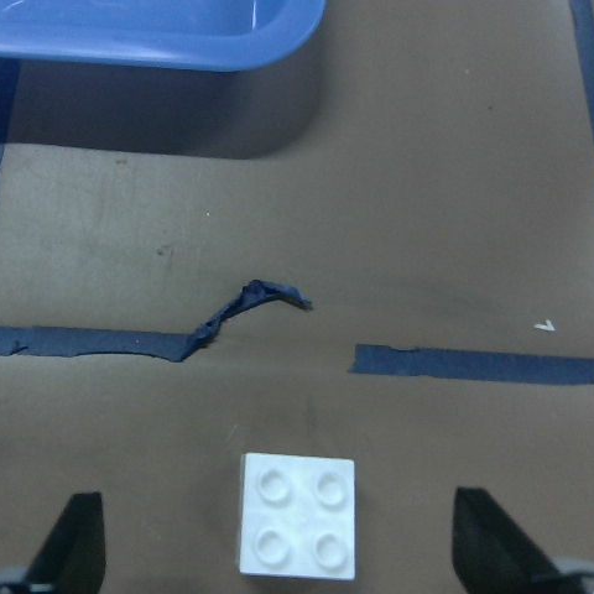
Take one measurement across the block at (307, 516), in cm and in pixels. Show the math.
True size ≈ 3.2 cm
Edges: (241, 514), (353, 519)
Size in pixels = √((353 − 241)² + (519 − 514)²) = 112 px
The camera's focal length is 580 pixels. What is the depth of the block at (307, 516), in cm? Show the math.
Depth = focal length × true size ÷ size in pixels = 580 × 3.2 ÷ 112 = 16.6 cm
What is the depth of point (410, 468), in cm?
18.6
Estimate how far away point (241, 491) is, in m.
0.174
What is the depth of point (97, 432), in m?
0.184
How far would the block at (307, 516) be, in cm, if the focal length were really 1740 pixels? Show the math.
Depth = focal length × true size ÷ size in pixels = 1740 × 3.2 ÷ 112 = 49.7 cm
